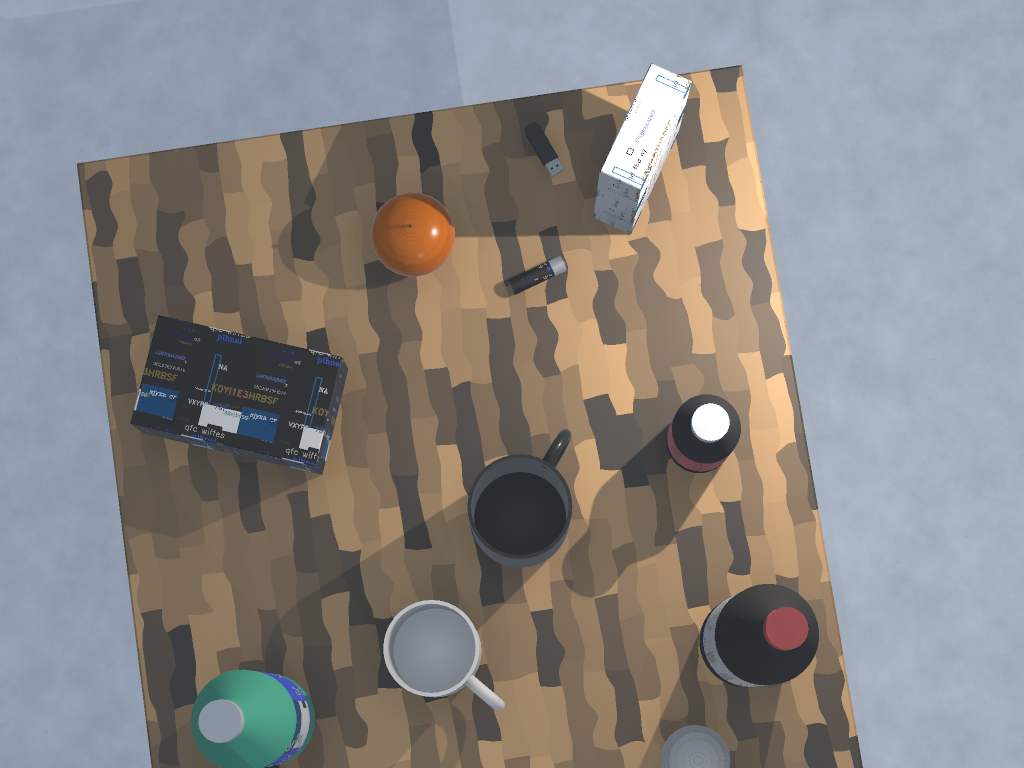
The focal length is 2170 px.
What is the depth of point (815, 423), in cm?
279.7
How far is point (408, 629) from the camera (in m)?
1.824
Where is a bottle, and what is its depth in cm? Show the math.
Pixel: (703, 433)
Endpoints: (675, 415), (731, 452)
Size in pixels = sqrt((731 - 675)^2 + (452 - 415)^2) = 67 px
Physical size ≈ 5.4 cm
Depth = focal length * physical size / size in pixels = 2170 * 5.4 / 67 = 174.9 cm
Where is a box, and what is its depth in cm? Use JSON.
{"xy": [641, 148], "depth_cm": 172.0}
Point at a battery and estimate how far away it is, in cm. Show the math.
Pixel: (537, 275)
Endpoints: (510, 287), (564, 262)
Size in pixels = sqrt((564 - 510)^2 + (287 - 262)^2) = 60 px
Physical size ≈ 5.2 cm
Depth = focal length * physical size / size in pixels = 2170 * 5.2 / 60 = 188.1 cm
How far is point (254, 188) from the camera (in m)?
1.886
